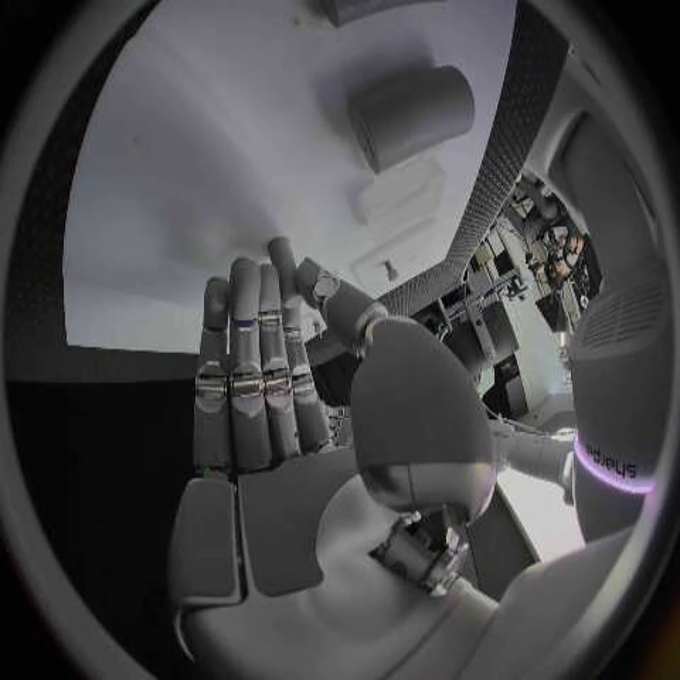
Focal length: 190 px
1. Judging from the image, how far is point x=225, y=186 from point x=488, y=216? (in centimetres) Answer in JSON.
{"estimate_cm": 36.4}
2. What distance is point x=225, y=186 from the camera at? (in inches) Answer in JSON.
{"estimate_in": 3.1}
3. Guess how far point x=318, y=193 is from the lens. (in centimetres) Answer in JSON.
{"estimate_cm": 11.4}
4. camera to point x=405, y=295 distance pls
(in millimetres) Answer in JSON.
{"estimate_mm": 432}
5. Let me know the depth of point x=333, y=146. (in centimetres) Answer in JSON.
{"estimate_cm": 8.9}
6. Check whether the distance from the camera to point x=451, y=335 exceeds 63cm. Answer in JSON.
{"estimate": true}
